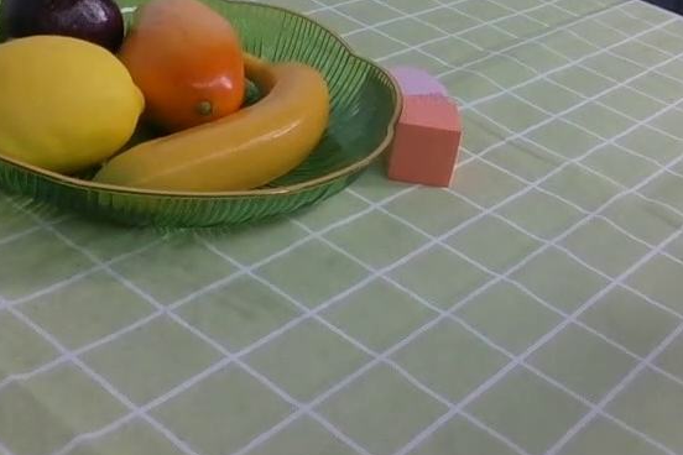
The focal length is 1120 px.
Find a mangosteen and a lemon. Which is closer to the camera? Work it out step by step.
Mangosteen: pixel (57, 4), depth ≈ 56.3 cm
Lemon: pixel (41, 99), depth ≈ 49.6 cm
Depths: 49.6 < 56.3
Closer: lemon
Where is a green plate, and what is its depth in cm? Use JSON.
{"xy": [283, 35], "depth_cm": 65.7}
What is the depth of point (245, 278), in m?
0.515
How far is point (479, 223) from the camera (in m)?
0.608
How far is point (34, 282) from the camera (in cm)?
47.6
